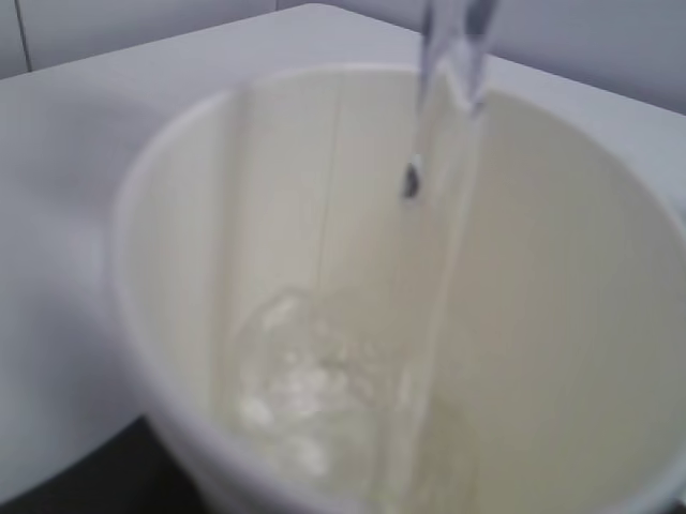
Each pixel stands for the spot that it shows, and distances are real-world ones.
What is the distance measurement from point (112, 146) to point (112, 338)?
0.147 meters

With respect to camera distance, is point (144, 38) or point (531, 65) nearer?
point (144, 38)

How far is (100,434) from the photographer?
0.164 metres

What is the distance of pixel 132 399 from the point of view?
0.574 ft

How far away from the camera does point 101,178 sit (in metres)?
0.274

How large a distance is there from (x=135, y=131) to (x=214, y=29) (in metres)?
0.222

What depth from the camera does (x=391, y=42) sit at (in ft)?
1.834

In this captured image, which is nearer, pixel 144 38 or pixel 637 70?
pixel 144 38

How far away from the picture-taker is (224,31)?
0.497 meters

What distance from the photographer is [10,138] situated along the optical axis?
290mm

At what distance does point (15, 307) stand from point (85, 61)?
0.255 m

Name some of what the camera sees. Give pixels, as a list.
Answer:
- shallow pool [312, 397]
- stream [440, 214]

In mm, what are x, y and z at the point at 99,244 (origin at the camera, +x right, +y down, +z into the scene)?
(-107, 2, 233)

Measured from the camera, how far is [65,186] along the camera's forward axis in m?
0.264

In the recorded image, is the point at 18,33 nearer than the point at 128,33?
Yes

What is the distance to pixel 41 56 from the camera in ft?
1.210

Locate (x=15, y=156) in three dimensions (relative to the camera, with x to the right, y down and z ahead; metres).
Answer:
(-0.170, -0.043, 0.277)

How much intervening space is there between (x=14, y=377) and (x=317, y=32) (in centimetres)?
45.9
